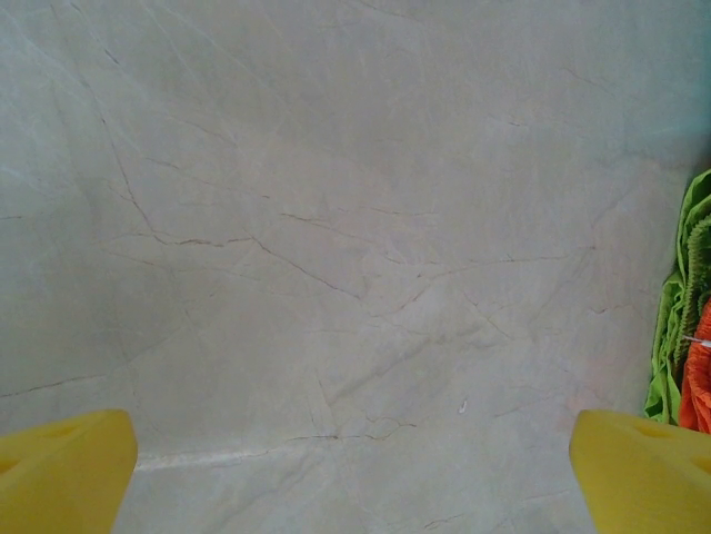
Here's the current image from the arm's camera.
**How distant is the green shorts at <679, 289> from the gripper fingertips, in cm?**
42.6 centimeters, roughly.

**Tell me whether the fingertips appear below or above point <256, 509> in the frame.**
The fingertips appear above point <256, 509> in the frame.

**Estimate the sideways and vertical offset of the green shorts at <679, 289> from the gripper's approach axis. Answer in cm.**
The gripper should go 30.1 centimeters to the right and 11.8 centimeters down.

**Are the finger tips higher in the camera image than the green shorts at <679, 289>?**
No.

